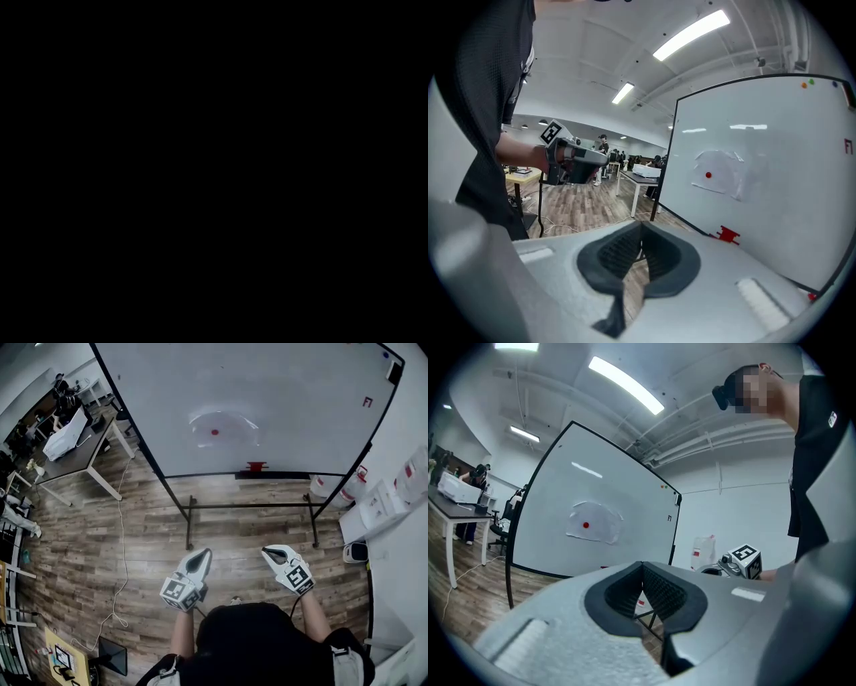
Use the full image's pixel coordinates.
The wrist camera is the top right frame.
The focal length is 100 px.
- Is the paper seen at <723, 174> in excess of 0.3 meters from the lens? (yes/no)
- Yes.
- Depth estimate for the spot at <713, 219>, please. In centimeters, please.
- 45.0 centimeters.
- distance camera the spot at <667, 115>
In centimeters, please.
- 453.0 centimeters.
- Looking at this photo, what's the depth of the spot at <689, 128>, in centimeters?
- 66.0 centimeters.
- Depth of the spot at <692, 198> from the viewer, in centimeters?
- 58.9 centimeters.
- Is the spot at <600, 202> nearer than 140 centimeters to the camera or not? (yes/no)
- No.
